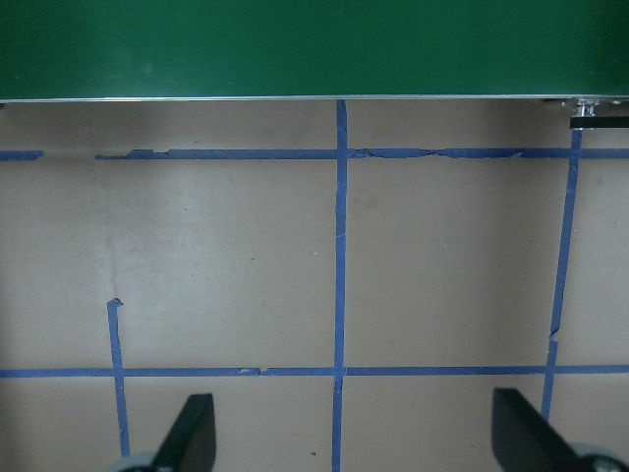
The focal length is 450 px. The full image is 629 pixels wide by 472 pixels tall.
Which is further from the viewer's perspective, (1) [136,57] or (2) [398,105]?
(2) [398,105]

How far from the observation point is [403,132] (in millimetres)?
460

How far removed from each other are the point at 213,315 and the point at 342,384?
6.48 inches

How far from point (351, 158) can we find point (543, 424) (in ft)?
1.21

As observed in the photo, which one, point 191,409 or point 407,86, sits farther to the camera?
point 407,86

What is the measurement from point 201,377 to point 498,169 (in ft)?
1.28

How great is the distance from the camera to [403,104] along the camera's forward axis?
45.5 centimetres

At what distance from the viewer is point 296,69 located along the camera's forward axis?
376 millimetres

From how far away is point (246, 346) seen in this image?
50.4 centimetres

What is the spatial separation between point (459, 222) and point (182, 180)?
0.29m

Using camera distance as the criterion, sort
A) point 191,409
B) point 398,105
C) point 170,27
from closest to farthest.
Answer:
point 191,409 → point 170,27 → point 398,105

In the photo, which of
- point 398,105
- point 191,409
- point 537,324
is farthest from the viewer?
point 537,324

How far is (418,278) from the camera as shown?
0.49 m

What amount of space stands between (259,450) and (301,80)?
1.356 ft

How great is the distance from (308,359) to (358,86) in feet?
0.97

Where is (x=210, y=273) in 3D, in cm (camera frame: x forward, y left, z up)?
(48.7, 11.5, -4.1)

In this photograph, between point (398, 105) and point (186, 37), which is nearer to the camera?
point (186, 37)

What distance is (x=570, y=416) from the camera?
0.53 metres

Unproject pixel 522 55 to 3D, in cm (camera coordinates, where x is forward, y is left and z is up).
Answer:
(37.8, -17.0, 15.0)

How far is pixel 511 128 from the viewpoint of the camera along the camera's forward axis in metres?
0.46

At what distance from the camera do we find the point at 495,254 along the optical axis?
1.595 feet

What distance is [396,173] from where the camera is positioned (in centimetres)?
46.8

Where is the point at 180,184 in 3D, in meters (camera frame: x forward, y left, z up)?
(0.468, 0.142, 0.052)
